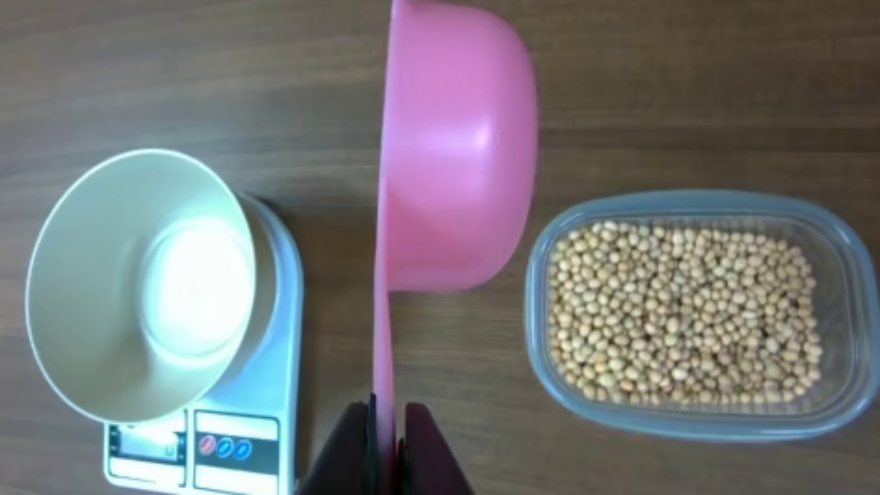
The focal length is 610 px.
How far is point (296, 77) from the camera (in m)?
0.478
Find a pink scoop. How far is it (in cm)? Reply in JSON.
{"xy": [462, 112], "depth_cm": 9.7}
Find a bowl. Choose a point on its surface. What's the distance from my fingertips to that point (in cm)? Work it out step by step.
Where the fingertips would meet: at (387, 432), depth ≈ 9.5 cm
Bowl: at (780, 218), depth ≈ 29.8 cm
Ahead = object depth − fingertip depth = 29.8 − 9.5 = 20.3 cm
Right of the fingertips ≈ 19.5 cm
Down from the fingertips ≈ -3.1 cm
Straight-line distance = √(ahead² + right² + down²) = √(20.3² + 19.5² + (-3.1)²) = 28.3 cm
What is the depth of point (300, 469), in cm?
41.6
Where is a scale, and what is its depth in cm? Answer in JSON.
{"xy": [211, 453], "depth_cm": 41.9}
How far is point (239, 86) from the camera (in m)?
0.493
